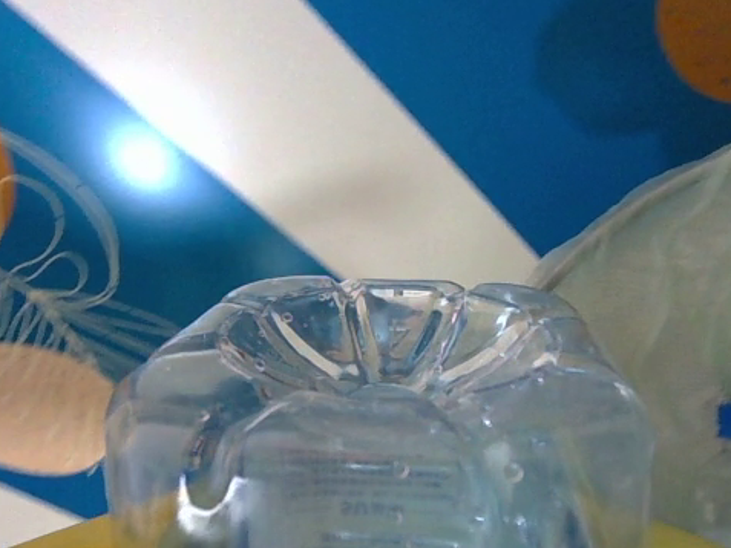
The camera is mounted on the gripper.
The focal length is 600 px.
* **pixel [691, 369] observed depth:** 29.4 centimetres
* **camera range to pixel [78, 170]:** 40.7 centimetres
* **distance from camera to pixel [68, 35]:** 36.0 centimetres
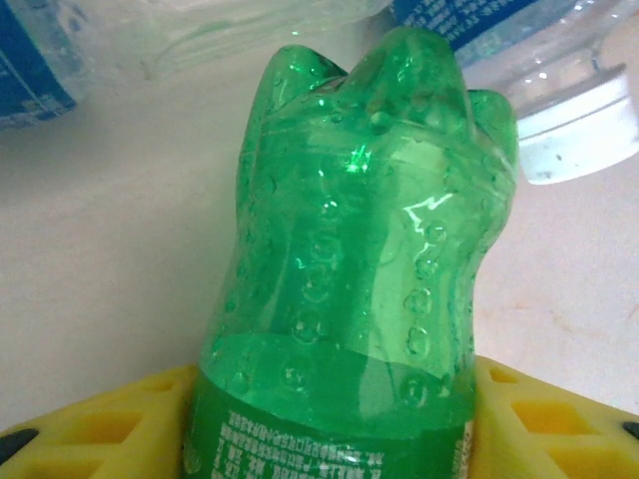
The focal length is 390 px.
* **pixel [484, 419] observed depth:** 7.2 centimetres
* **camera range to pixel [149, 257]:** 10.4 centimetres
* **distance from camera to pixel [215, 25]:** 11.0 centimetres
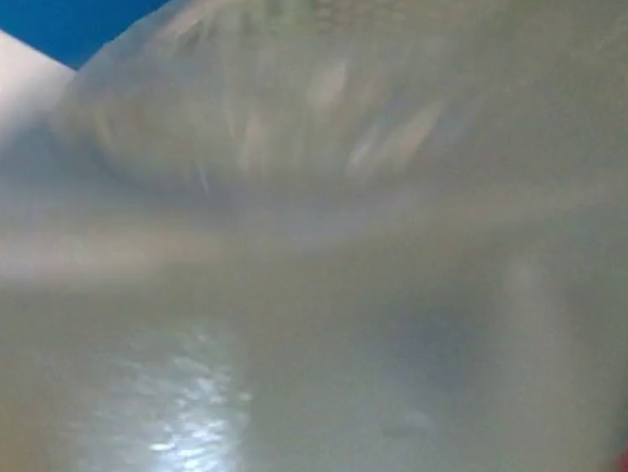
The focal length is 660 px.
* **pixel [323, 469] observed depth:** 7.3 centimetres
* **camera range to pixel [165, 427]:** 7.5 centimetres
* **distance from camera to pixel [261, 466]:** 7.3 centimetres
